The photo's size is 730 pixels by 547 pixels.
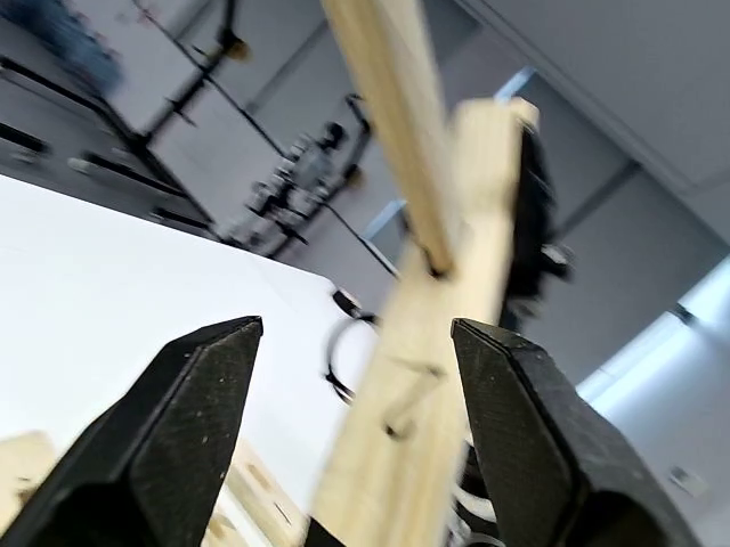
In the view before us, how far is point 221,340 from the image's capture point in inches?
2.95

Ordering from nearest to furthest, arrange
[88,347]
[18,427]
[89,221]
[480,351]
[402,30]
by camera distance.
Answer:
[480,351] → [402,30] → [18,427] → [88,347] → [89,221]

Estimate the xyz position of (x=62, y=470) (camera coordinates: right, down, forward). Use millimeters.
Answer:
(-43, 24, 48)

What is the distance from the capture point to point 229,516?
0.975 ft

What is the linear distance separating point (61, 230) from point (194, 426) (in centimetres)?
49.2

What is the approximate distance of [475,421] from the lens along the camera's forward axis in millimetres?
84

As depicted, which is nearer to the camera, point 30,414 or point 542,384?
point 542,384

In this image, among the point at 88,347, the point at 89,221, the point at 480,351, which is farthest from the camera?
the point at 89,221

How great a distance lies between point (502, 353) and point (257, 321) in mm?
65

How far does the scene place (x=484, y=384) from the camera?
0.078 m

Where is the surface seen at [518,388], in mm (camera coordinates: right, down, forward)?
(28, 16, 63)

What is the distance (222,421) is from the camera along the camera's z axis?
0.077 metres

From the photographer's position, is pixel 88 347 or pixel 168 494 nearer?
pixel 168 494

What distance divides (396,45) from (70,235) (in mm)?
485

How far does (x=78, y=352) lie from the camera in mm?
316

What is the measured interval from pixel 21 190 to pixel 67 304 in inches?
7.28

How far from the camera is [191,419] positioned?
6.4 cm

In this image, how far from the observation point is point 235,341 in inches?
3.17

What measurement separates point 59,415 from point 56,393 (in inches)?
0.81

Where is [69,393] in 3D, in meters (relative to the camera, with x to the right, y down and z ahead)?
(-0.241, 0.078, 0.282)

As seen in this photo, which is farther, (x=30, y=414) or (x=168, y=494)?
(x=30, y=414)

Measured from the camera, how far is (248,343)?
9.0cm

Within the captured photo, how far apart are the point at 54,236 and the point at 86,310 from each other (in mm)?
116
